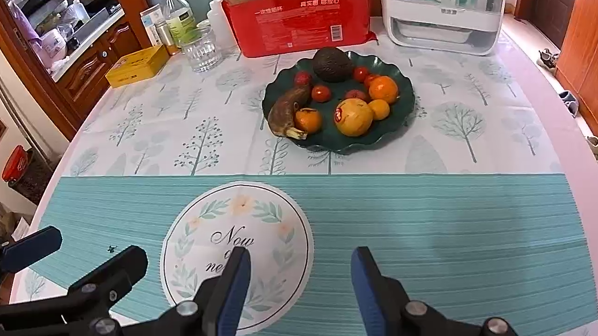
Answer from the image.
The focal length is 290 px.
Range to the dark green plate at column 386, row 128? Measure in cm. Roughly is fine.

38 cm.

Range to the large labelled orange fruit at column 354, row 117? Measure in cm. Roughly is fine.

36 cm.

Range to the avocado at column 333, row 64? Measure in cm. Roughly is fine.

45 cm.

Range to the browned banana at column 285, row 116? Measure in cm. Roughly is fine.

38 cm.

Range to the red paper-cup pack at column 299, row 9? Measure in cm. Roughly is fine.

48 cm.

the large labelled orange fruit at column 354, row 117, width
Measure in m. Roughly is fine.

0.05 m.

